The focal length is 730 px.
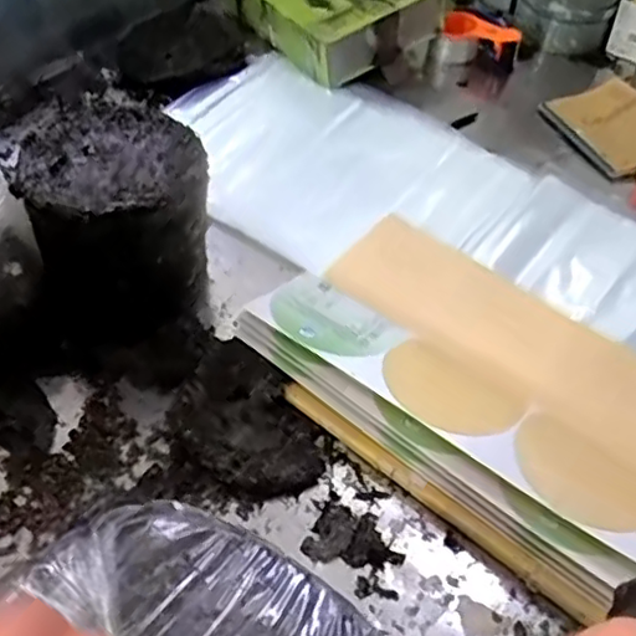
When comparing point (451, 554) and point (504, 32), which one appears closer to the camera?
point (451, 554)

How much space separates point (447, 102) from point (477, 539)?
0.849 m

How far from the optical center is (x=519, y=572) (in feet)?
2.323

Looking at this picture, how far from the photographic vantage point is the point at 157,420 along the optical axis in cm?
80.7

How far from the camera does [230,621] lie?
0.931 feet

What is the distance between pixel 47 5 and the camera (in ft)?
4.075

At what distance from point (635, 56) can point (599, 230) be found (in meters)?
0.479

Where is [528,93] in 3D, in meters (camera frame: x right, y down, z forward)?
(0.362, -0.385, 1.298)

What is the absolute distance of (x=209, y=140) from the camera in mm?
1202

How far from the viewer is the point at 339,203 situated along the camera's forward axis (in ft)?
3.841

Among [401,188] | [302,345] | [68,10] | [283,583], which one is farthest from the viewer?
[68,10]

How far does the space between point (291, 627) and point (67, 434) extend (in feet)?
1.865

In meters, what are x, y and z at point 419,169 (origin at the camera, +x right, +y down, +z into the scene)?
(0.154, -0.226, 1.139)

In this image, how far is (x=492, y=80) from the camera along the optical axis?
4.401ft

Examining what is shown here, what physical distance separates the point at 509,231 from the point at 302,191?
0.328 meters

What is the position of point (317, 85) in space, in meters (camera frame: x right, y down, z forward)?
(-0.002, -0.398, 1.275)

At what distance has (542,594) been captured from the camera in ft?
2.288

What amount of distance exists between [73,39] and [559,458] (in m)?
1.084

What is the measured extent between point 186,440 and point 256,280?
0.295 metres

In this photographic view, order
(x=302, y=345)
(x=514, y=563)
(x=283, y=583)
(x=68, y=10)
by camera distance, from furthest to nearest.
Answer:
(x=68, y=10) → (x=302, y=345) → (x=514, y=563) → (x=283, y=583)

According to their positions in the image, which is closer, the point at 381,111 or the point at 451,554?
the point at 451,554

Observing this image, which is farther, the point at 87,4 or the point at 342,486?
the point at 87,4

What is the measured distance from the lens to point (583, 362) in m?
0.861
